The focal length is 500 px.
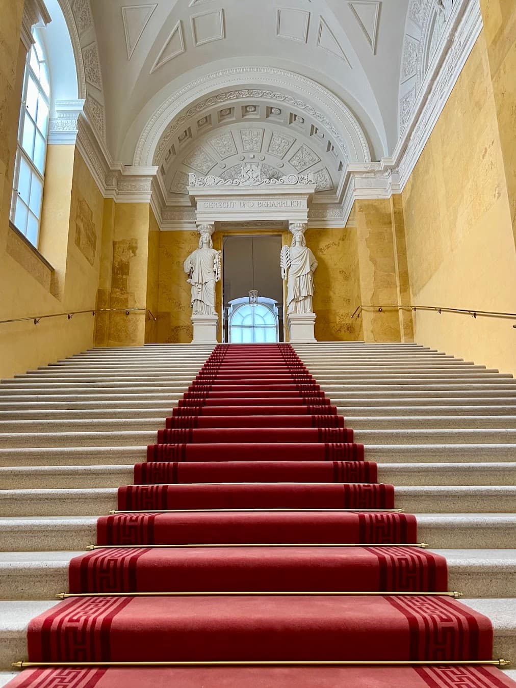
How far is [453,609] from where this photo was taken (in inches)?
84.0

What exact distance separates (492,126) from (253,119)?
8237mm

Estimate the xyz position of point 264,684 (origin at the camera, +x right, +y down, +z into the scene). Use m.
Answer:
(0.02, 1.23, 1.79)

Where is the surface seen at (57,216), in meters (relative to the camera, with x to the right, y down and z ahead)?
(-3.53, -2.24, 8.77)

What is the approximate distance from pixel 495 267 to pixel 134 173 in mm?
8239

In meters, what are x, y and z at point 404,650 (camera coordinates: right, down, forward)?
(0.58, 1.21, 1.97)

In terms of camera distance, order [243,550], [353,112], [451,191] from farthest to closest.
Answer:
[353,112] → [451,191] → [243,550]

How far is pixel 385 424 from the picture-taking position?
4.38 meters

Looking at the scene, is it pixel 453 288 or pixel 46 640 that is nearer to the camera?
pixel 46 640

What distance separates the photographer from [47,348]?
305 inches

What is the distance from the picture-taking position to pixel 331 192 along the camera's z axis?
42.9 ft

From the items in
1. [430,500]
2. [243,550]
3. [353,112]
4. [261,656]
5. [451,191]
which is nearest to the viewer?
[261,656]

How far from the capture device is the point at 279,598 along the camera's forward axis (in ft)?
7.52

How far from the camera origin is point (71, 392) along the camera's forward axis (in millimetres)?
5766

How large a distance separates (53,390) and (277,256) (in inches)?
518

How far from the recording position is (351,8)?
1074cm

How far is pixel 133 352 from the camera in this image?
8.87 meters

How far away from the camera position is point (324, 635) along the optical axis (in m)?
1.99

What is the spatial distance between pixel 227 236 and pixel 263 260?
17.8 feet

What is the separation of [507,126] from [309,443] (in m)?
3.26

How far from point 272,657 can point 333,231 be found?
11.9m

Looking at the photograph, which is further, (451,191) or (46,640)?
(451,191)
